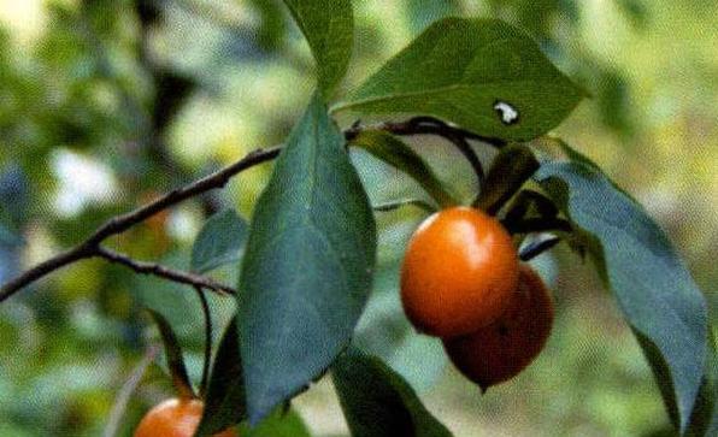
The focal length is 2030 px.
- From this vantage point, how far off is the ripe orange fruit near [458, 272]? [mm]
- approx. 427 mm
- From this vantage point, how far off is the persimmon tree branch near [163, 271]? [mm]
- approx. 493 mm
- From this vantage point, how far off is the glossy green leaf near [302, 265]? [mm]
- approx. 412 mm
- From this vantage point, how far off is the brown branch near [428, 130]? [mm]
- approx. 449 mm
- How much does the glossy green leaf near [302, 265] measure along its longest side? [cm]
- approx. 7 cm
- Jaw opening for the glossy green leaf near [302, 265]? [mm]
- approx. 26 mm
